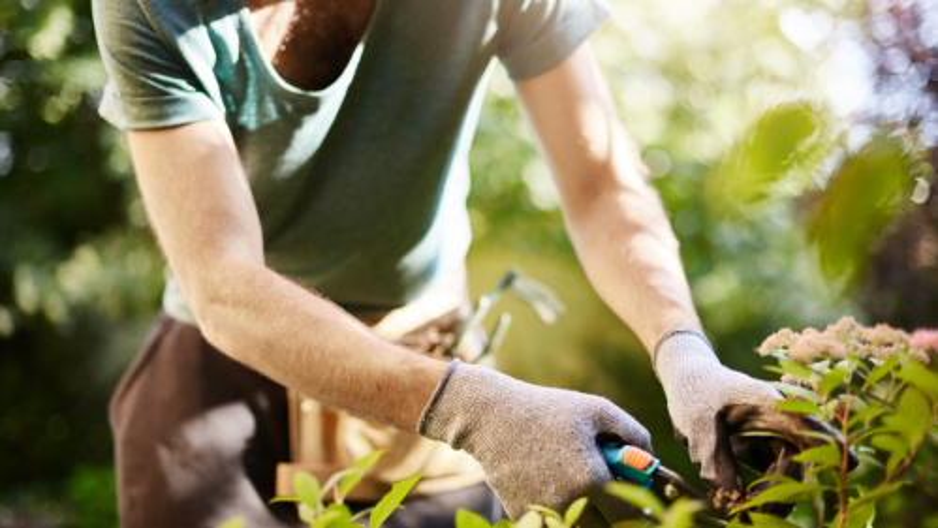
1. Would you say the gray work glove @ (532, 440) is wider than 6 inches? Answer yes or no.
no
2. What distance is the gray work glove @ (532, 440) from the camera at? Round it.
43 inches
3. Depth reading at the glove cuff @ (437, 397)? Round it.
45 inches
